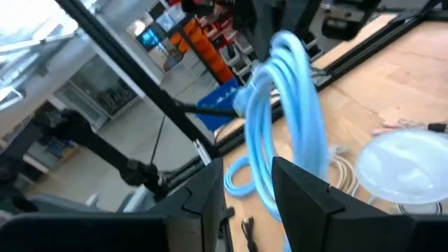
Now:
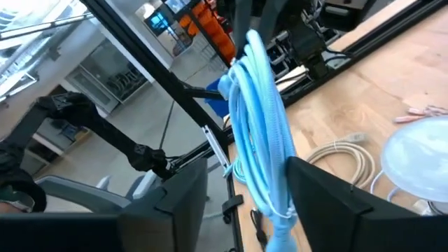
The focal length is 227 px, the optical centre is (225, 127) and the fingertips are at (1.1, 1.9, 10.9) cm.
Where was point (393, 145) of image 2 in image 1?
[366, 155]
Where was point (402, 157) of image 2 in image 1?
[375, 166]
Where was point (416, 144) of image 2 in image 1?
[388, 153]
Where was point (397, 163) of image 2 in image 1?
[370, 171]
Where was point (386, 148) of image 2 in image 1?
[360, 157]
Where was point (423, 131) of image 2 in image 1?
[393, 141]
